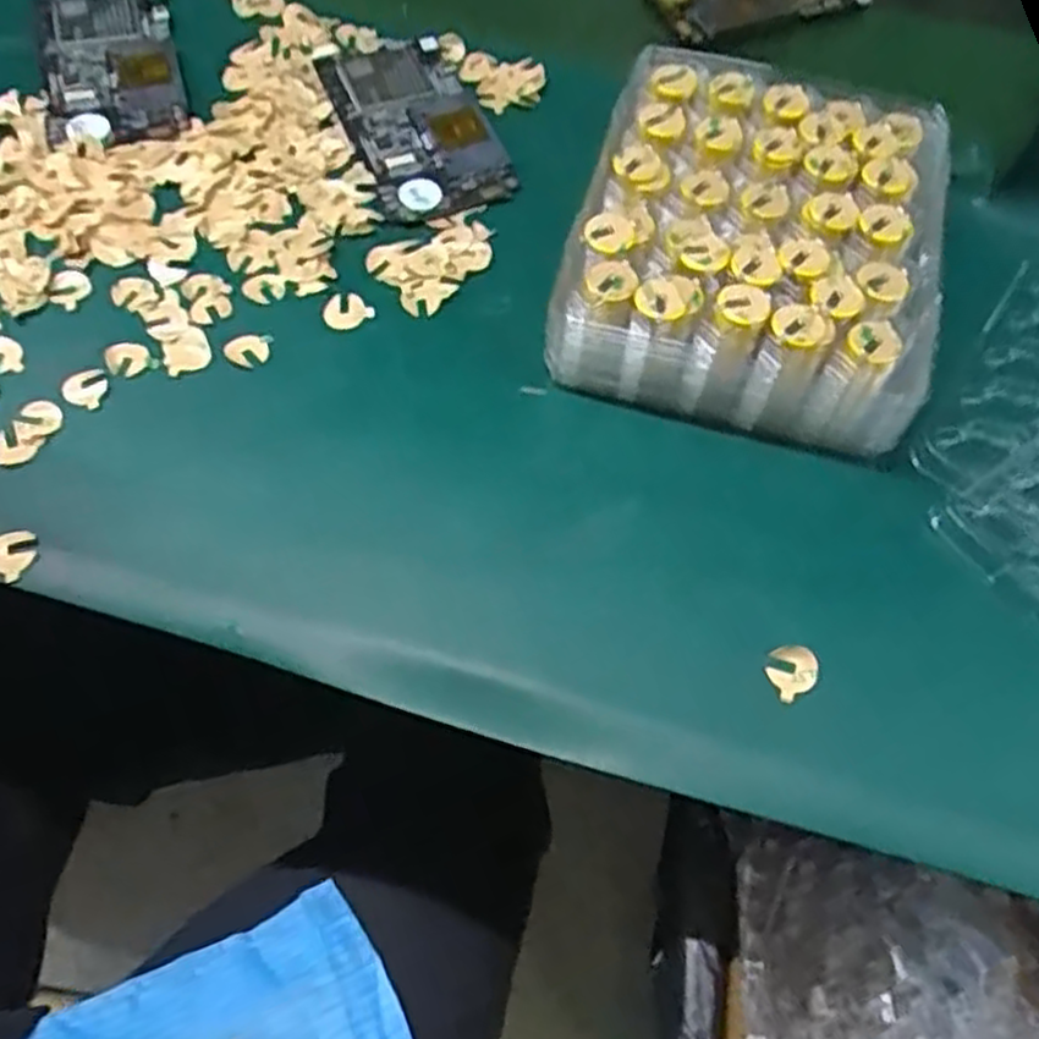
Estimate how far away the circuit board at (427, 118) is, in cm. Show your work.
Edges: (380, 46), (460, 212)
Real span: about 9.0 cm
Span in pixels = sqrt((460 - 380)^2 + (212 - 46)^2) = 184 px
Focal length: about 920 px
Distance from the camera = focal length * real span / span in pixels = 920 * 9.0 / 184 = 45.0 cm
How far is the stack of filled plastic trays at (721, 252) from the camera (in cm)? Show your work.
Edges: (564, 241), (939, 334)
Real span: about 16.6 cm
Span in pixels = sqrt((939 - 564)^2 + (334 - 241)^2) = 386 px
Distance from the camera = focal length * real span / span in pixels = 920 * 16.6 / 386 = 39.6 cm
